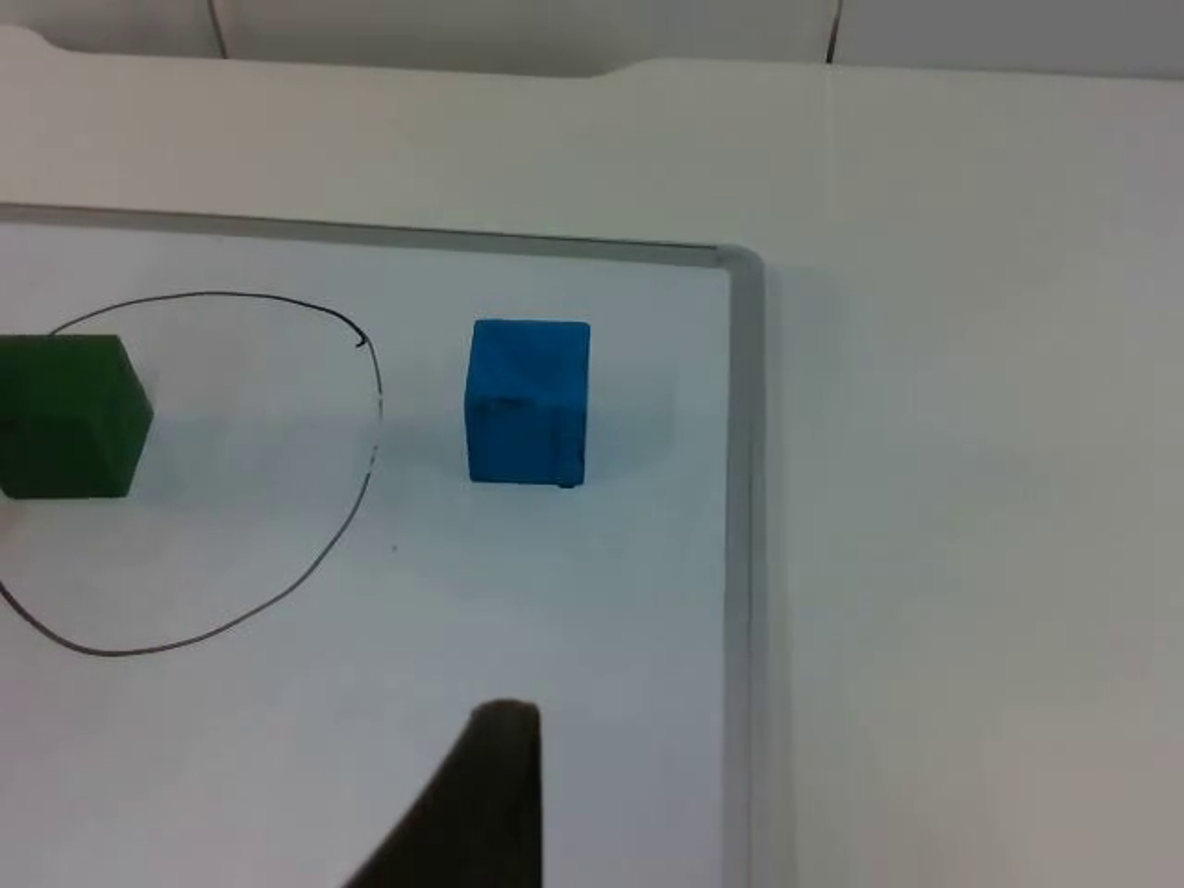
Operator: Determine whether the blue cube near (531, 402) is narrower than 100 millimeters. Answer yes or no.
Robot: Yes
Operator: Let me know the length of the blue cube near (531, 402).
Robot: My estimate is 69 millimeters.
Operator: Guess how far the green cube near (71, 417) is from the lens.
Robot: Close to 440 millimeters.
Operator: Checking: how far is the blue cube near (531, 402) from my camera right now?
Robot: It's roughly 448 millimeters from the lens.
